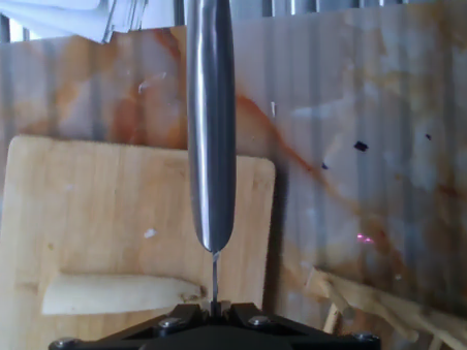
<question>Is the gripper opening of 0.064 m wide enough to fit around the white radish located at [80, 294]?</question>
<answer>Yes</answer>
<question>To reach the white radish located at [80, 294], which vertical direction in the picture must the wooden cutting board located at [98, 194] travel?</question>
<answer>Down</answer>
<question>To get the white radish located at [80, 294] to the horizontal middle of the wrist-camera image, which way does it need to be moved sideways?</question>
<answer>Right</answer>
